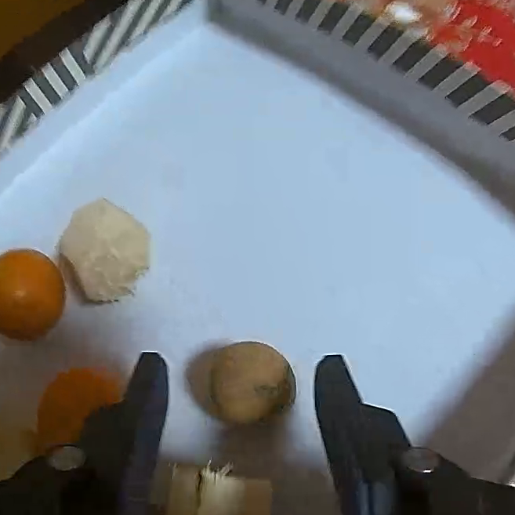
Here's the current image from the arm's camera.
**Distance of the round tan fruit located at (252,381) from the lens in metres?**
0.128 m

**Would the round tan fruit located at (252,381) make it through a 0.04 m-wide passage? True or false?**
true

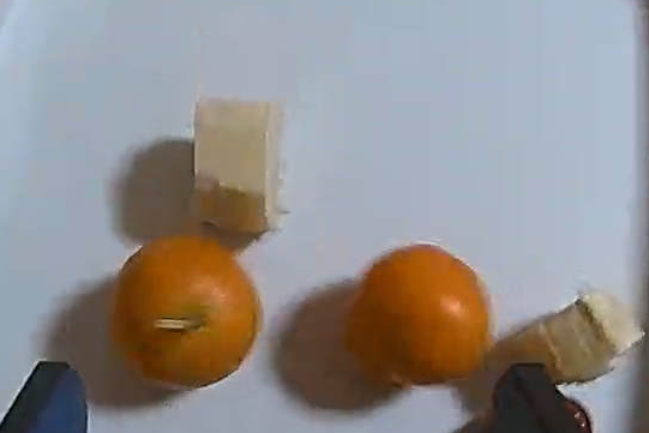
**Distance of the pale chunk located at (240,166) from the lens in metres?**
0.167 m

**Would the pale chunk located at (240,166) make it through a 0.047 m-wide passage? True or false?**
true

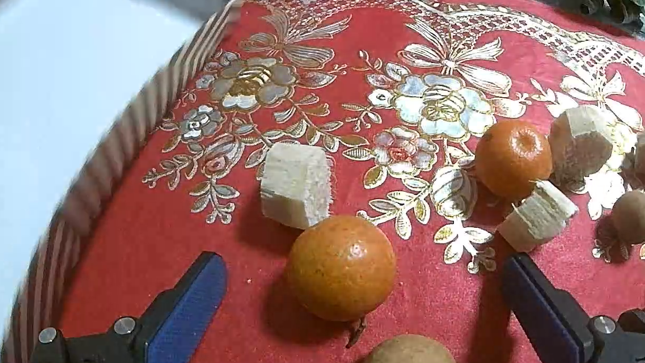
**Distance of the mandarin located at (342,267) from the lens in metres?**
0.084 m

**Would the mandarin located at (342,267) make it through a 0.042 m-wide passage? True or false?**
true

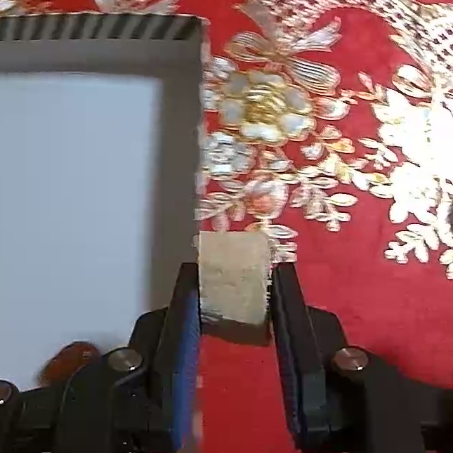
**Distance of the white striped tray located at (1,28) from the lens in metres?**
0.211 m

**Would the pale sugarcane chunk located at (232,278) make it through a 0.04 m-wide passage? True or false?**
true

